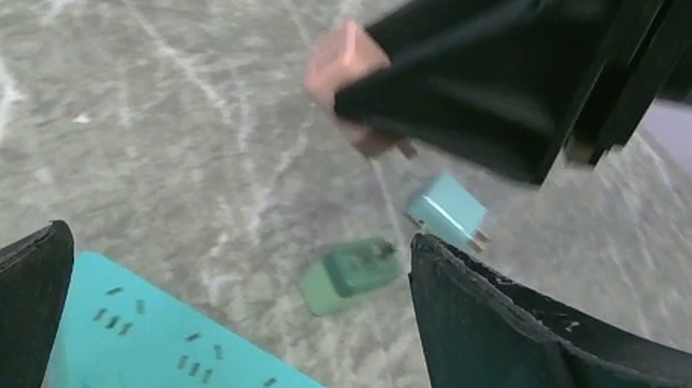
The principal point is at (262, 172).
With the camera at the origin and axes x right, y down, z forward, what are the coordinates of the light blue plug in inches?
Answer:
(5.0, 1.0, 15.8)
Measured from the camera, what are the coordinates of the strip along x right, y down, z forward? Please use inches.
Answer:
(1.8, 2.1, 12.4)
